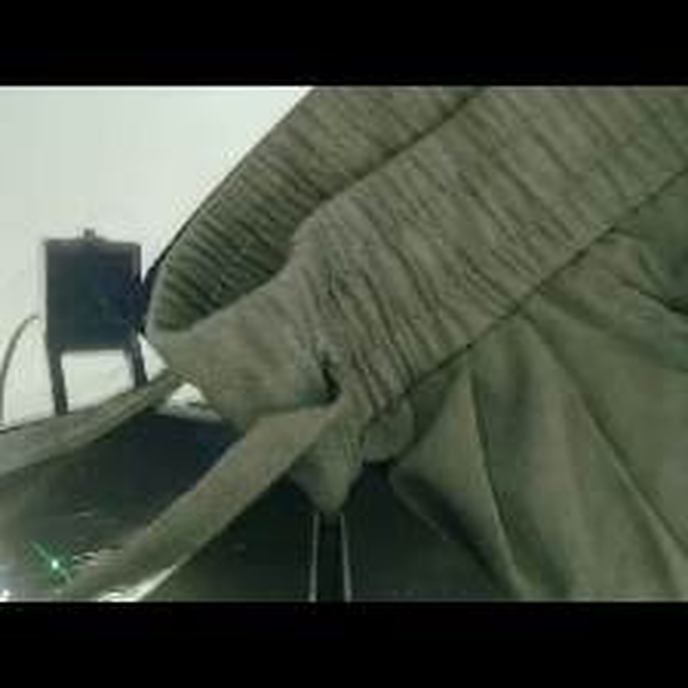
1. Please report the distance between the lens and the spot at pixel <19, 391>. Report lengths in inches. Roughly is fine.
Maybe 7 in.
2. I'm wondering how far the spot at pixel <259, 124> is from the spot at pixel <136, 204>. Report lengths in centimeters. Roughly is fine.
Straight line: 4 cm.
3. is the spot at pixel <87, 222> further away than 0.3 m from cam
no
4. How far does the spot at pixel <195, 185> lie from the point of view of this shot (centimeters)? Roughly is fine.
I'd estimate 18 cm.
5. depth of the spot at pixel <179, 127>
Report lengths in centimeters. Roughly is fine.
It's 18 cm away.
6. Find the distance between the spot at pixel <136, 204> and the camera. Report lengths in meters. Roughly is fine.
It's about 0.18 m away.
